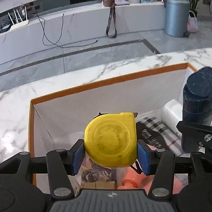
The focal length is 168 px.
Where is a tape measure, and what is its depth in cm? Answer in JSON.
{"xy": [111, 139], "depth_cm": 14.6}
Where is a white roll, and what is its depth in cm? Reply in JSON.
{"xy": [173, 111], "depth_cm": 28.3}
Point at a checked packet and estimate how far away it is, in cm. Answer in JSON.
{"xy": [158, 131], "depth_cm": 29.4}
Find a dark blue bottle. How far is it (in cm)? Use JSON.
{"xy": [200, 106], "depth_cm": 12.0}
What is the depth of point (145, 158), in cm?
10.8
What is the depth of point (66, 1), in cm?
143.9
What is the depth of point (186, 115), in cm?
13.7
